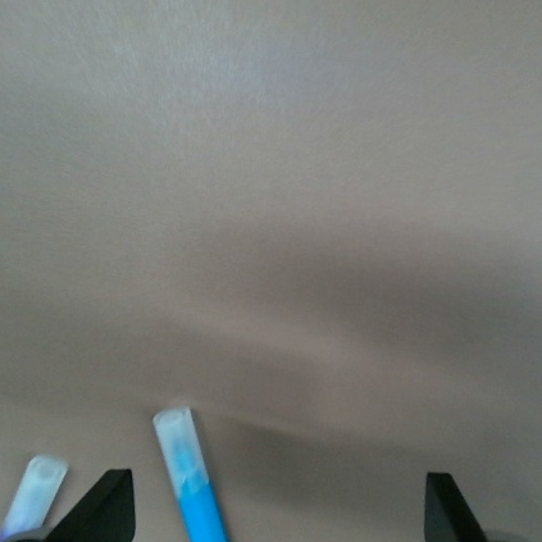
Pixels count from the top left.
**Question:** is the blue marker seen at x=174, y=424 more right than the gripper fingers
**Answer:** No

**Question:** camera to the blue marker seen at x=174, y=424 distance pls
[millimeters] Tell me briefly.
**Answer:** About 207 millimeters from the camera.

**Question:** In the tool frame, what's the up-or-down component of the offset to the blue marker seen at x=174, y=424 from the tool axis, in millimeters? Tell me briefly.
**Answer:** Go 4 millimeters up.

